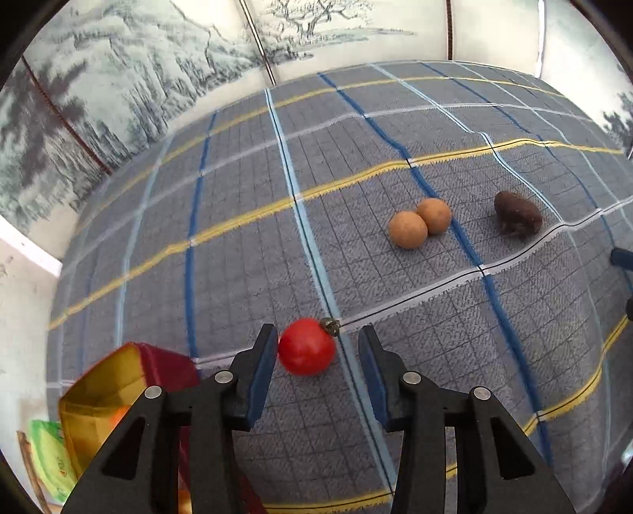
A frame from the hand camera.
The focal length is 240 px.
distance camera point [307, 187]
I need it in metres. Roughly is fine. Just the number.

0.20

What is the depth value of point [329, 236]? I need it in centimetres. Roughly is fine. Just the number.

17

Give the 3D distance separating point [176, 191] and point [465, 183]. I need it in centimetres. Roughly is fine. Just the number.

31

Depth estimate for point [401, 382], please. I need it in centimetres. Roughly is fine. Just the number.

7

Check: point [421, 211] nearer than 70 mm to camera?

Nope.

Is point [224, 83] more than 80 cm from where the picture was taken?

Nope.

